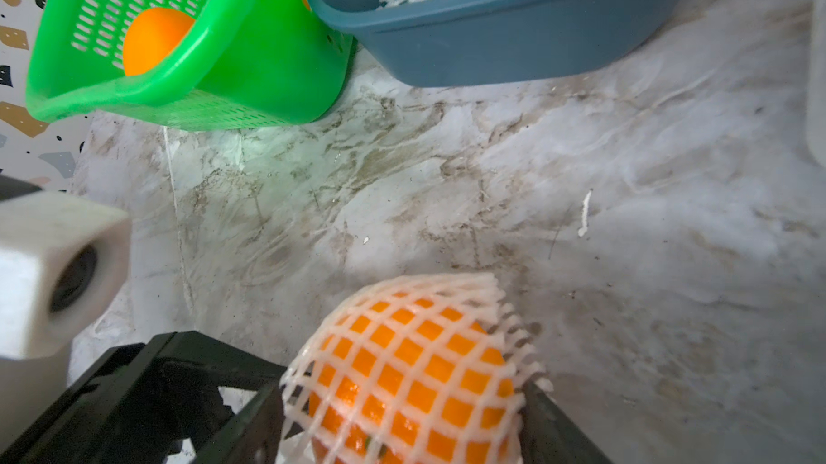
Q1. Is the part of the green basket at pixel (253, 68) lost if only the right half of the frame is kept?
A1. Yes.

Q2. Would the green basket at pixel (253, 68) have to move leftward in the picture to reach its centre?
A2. No.

